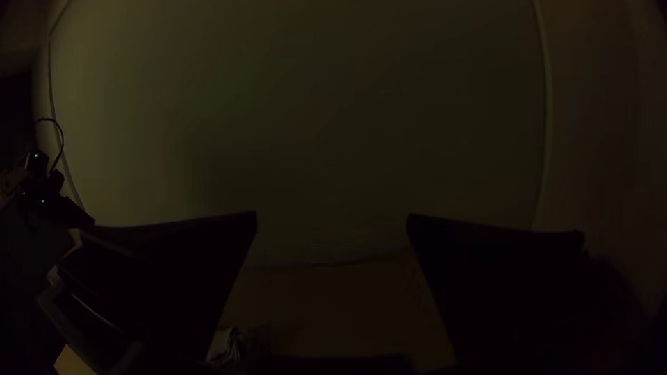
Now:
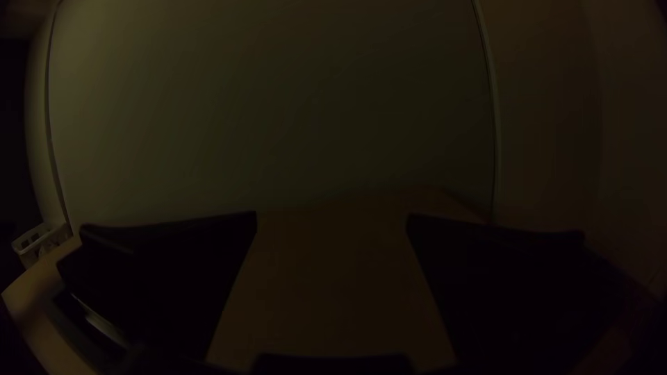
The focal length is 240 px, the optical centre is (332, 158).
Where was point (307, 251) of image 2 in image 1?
[363, 338]
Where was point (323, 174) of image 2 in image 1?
[371, 234]
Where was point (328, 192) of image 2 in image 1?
[375, 248]
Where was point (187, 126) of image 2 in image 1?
[219, 188]
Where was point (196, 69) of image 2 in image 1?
[216, 126]
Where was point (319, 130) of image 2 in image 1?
[368, 194]
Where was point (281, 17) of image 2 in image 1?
[315, 58]
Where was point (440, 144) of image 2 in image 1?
[490, 196]
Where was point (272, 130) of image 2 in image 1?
[316, 196]
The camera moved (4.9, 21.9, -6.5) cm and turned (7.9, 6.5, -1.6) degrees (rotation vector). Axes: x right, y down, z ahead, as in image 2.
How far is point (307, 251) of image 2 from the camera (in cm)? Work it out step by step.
Same point in image 1: (363, 338)
Lens distortion: too large to triangulate
Estimated depth ~ 35.5 cm
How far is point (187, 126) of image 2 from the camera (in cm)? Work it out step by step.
Same point in image 1: (219, 188)
Lens distortion: too large to triangulate
Estimated depth ~ 54.6 cm
